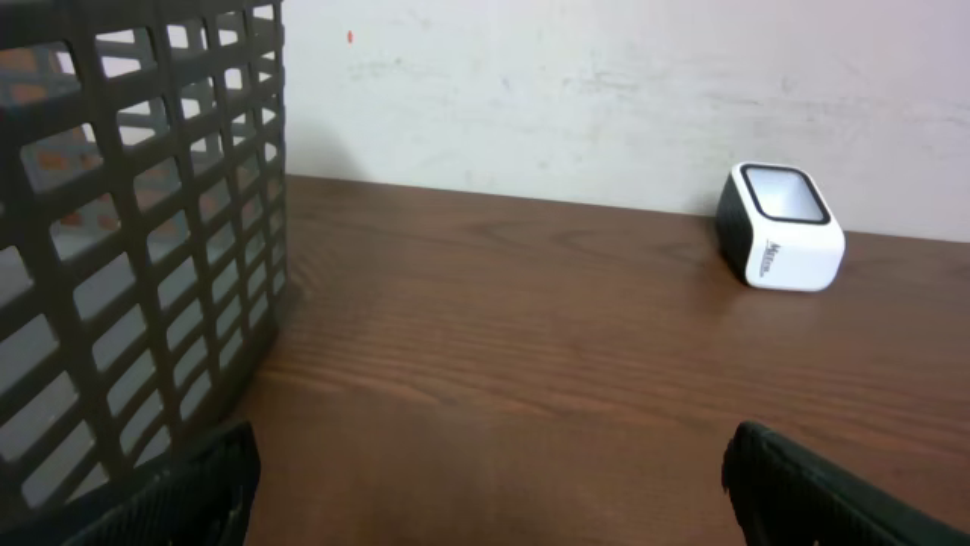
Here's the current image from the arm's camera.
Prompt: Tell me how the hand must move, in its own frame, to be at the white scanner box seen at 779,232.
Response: Right by 26 cm, down by 9 cm, forward by 34 cm

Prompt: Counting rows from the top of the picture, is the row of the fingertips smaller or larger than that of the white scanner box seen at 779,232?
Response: Larger

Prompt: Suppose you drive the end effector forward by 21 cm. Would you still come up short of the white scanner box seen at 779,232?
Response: Yep

